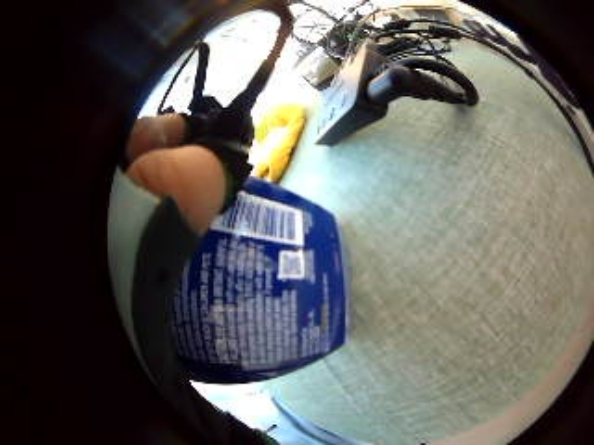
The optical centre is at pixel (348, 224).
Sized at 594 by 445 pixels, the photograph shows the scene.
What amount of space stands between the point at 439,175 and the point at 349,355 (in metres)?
0.112

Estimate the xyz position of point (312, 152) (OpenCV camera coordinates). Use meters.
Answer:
(-0.041, -0.082, 0.160)

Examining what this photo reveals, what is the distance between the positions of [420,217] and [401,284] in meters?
0.033

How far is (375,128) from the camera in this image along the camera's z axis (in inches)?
4.01

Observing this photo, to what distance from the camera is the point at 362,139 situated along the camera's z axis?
108 millimetres

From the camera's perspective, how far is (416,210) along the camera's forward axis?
0.227 ft

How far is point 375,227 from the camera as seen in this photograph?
0.271 ft

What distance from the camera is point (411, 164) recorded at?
76 millimetres

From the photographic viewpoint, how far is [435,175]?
6.6 centimetres

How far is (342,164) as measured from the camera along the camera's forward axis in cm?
11.7

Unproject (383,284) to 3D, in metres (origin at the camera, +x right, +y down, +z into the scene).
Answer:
(0.017, 0.030, 0.071)

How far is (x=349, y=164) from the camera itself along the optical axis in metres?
0.111

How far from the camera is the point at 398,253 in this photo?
0.070 metres

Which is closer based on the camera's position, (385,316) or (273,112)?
(385,316)

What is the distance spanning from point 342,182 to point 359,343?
0.355ft

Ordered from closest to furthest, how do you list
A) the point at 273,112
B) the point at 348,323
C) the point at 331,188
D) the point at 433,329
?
the point at 433,329, the point at 348,323, the point at 331,188, the point at 273,112

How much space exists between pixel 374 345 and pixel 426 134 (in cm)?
12.3

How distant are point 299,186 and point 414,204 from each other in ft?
0.412

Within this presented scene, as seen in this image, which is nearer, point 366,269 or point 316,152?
point 366,269

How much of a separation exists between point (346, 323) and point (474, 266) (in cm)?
7.3

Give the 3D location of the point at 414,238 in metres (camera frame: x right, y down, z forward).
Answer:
(0.031, 0.006, 0.067)

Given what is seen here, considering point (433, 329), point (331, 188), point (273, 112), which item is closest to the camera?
point (433, 329)

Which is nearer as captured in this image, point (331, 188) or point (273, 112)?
point (331, 188)
